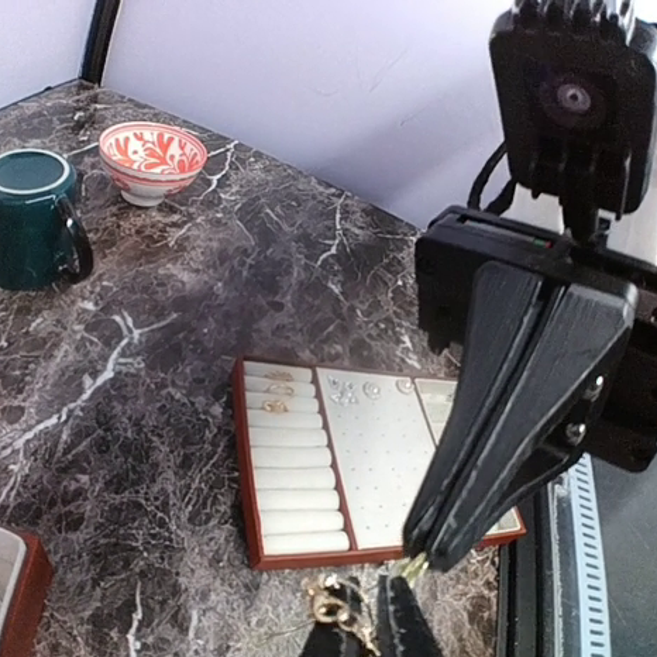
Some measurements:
Gripper needs to go left or right to reach the cream-padded tray at pixel 341,550? Use a full sentence. -> Horizontally, the cream-padded tray at pixel 341,550 is offset from the gripper to the left.
Give me the depth of the cream-padded tray at pixel 341,550. Use mm. A rough figure will do. Use a full sentence. -> The cream-padded tray at pixel 341,550 appears at a camera distance of 280 millimeters.
